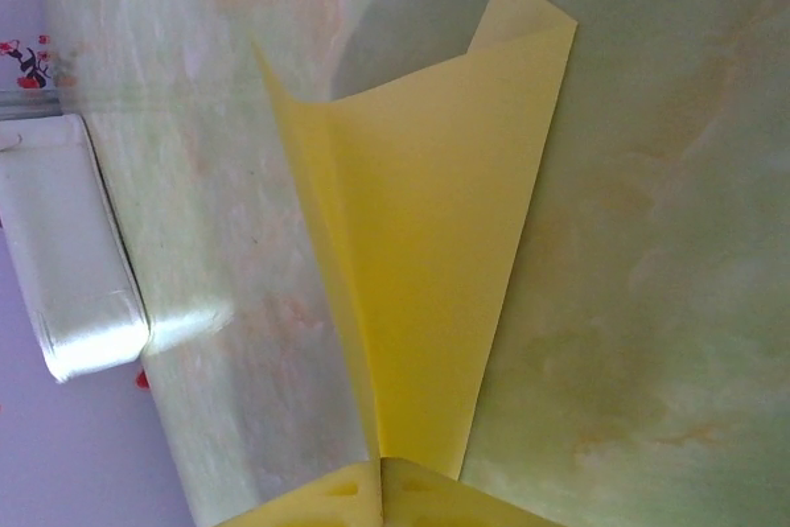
<question>whats the distance to the paper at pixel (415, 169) from the gripper fingers</question>
<answer>~2.7 inches.</answer>
